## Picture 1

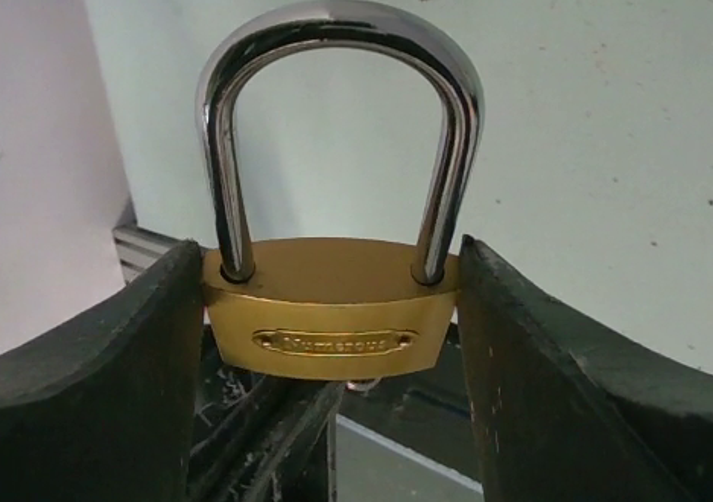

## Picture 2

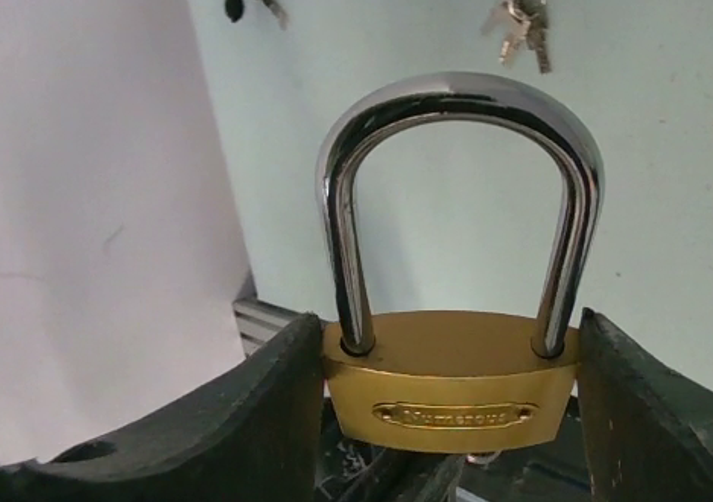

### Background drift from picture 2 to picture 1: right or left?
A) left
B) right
A) left

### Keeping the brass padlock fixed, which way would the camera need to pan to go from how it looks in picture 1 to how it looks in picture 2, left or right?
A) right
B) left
B) left

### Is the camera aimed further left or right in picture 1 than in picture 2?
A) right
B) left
A) right

